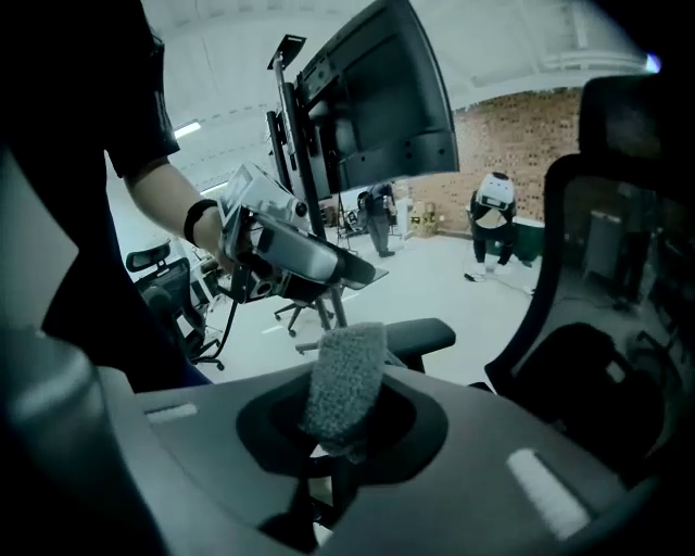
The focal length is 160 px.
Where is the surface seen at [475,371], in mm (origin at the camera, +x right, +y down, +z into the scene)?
(784, 584, 791)

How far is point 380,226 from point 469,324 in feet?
5.905

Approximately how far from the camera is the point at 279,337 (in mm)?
1410

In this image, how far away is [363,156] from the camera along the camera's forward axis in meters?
0.440

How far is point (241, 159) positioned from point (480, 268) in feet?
16.797

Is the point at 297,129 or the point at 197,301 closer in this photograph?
the point at 297,129

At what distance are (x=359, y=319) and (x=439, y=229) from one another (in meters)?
3.164

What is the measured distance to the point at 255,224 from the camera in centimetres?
13.8

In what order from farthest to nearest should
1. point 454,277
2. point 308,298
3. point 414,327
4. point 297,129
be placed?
1. point 454,277
2. point 297,129
3. point 414,327
4. point 308,298

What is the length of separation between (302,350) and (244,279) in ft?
3.680

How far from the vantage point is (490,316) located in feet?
3.707

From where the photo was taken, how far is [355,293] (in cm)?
189.7

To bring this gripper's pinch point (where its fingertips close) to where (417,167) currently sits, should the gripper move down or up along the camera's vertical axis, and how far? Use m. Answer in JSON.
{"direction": "up", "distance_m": 0.334}

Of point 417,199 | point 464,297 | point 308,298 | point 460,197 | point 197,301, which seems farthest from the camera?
point 417,199

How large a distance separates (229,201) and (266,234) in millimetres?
81

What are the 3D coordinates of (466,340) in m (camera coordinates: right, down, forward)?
(0.859, 0.457, 1.013)

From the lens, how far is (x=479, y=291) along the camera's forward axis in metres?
1.450

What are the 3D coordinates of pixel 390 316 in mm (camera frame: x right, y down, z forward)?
(374, 349, 1445)

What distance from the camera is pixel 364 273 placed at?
7.01 inches

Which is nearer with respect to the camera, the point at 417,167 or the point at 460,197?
the point at 417,167

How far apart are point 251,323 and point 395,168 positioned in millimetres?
1967

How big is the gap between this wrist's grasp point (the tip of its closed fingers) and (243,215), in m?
0.157

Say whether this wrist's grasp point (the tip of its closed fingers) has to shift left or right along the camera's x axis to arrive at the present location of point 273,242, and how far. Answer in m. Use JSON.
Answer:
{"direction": "left", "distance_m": 0.058}

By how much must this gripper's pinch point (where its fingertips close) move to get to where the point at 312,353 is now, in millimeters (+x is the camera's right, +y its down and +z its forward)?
(-279, 530, 1083)

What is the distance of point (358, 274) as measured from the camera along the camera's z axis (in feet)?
0.584

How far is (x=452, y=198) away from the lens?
283.0 cm
